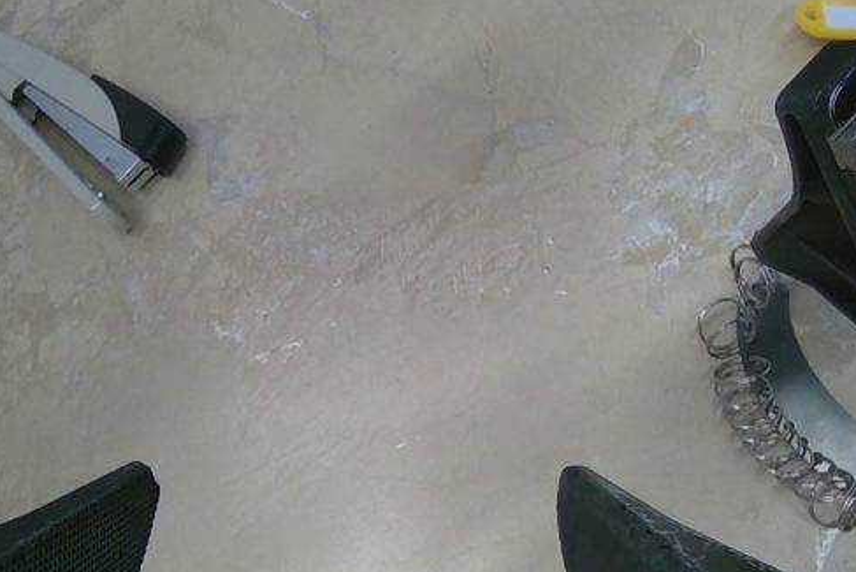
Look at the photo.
- If this photo were rotated 90 degrees counterclockwise, would the stapler be above or below the yellow tag at (828, 16)? Answer in JSON.
- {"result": "below"}
- Tap the stapler on its right side, camera view. Does the stapler end up farther or closer, relative to the yellow tag at (828, 16)? Answer in JSON.
- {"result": "farther"}
